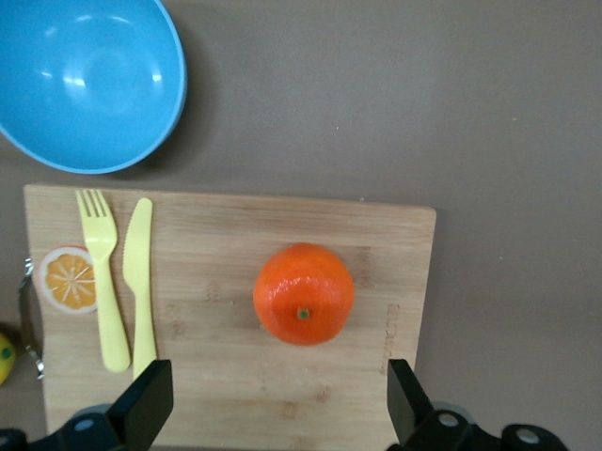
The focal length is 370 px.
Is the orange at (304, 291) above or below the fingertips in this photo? Above
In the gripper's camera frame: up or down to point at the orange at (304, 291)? up
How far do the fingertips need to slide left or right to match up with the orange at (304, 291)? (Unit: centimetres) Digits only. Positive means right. 1.0
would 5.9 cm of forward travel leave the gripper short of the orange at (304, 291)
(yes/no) Yes
